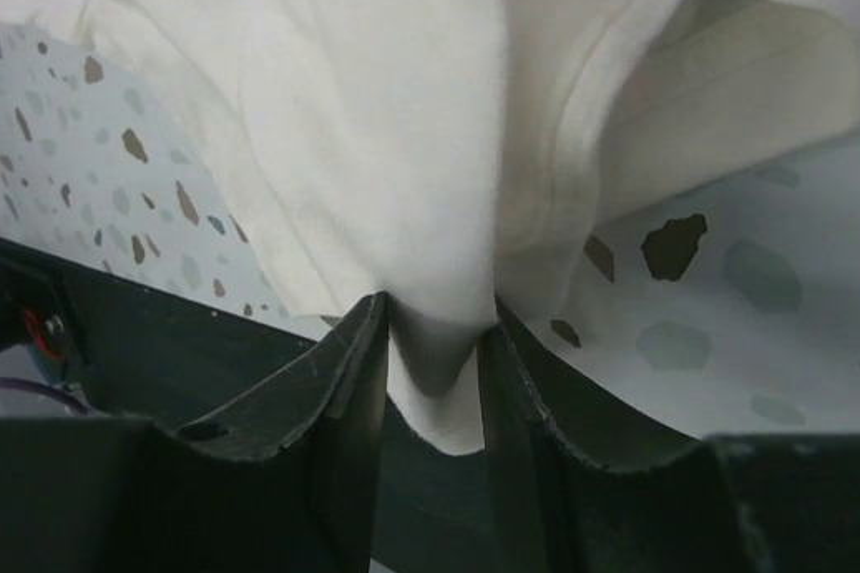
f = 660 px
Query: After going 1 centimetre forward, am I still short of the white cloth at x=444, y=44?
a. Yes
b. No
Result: a
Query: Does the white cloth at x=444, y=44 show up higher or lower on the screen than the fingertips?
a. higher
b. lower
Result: a
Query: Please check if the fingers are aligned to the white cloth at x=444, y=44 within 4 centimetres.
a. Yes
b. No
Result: b
